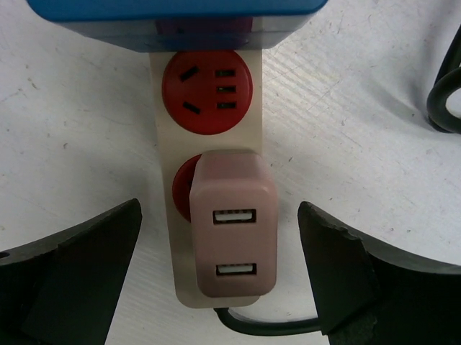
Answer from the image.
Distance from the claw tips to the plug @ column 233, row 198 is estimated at 7.1 cm.
